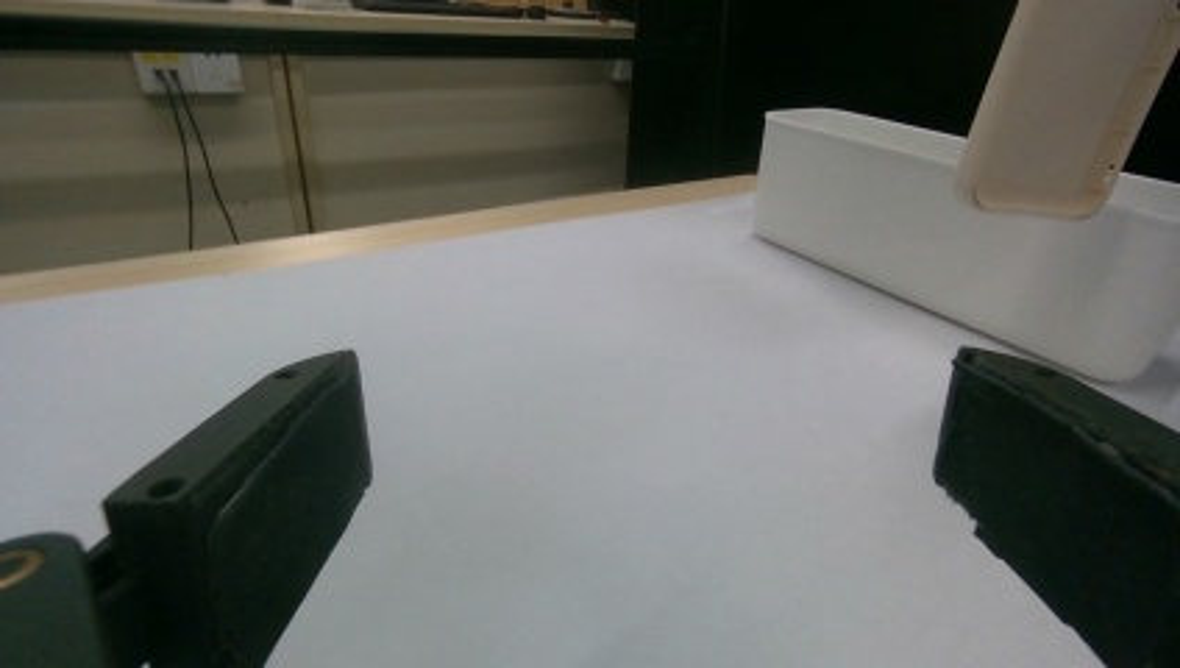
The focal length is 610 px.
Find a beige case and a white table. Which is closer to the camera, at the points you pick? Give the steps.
Beige case: at (1070, 96), depth ≈ 26.2 cm
White table: at (585, 363), depth ≈ 31.2 cm
Comparison: 26.2 < 31.2
Closer to the camera: beige case
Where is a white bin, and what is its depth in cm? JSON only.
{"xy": [944, 251], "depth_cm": 37.2}
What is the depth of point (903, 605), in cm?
20.3
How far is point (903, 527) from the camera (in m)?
0.233
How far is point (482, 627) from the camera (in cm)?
18.4
